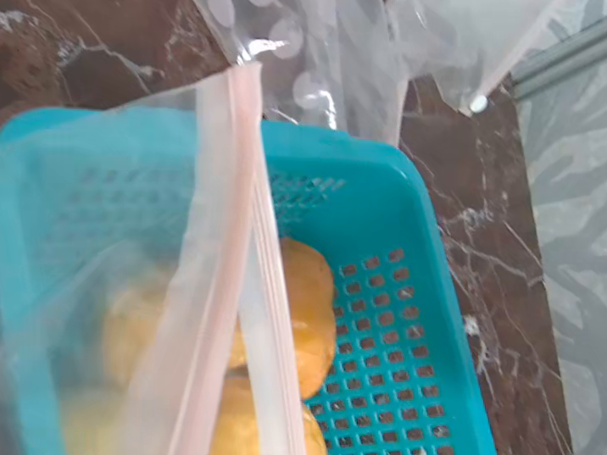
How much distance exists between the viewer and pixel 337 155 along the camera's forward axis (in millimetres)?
312

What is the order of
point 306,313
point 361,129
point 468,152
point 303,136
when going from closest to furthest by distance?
point 303,136, point 306,313, point 361,129, point 468,152

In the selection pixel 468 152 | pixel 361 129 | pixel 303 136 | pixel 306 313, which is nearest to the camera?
pixel 303 136

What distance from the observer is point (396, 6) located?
0.55m

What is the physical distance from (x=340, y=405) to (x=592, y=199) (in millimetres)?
554

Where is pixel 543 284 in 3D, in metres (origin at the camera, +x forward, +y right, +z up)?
(0.749, 0.252, -0.068)

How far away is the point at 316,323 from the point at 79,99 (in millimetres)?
182

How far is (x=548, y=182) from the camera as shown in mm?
857

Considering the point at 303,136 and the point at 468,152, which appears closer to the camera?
the point at 303,136

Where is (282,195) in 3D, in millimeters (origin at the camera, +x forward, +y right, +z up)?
(316, -13, 15)

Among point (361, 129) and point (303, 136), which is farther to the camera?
point (361, 129)

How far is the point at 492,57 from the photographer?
0.64 meters

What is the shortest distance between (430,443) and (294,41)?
10.89 inches

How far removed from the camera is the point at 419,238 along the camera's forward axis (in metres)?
0.36

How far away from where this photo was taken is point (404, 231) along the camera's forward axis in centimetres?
35.9

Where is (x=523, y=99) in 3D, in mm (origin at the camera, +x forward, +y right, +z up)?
(906, 264, 145)

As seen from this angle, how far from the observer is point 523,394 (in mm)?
640

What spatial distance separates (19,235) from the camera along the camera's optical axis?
16.3cm

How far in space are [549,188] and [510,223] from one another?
0.15 metres

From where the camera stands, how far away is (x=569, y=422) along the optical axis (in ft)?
2.30

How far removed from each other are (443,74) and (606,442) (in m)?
0.42

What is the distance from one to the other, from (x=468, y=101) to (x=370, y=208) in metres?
0.36
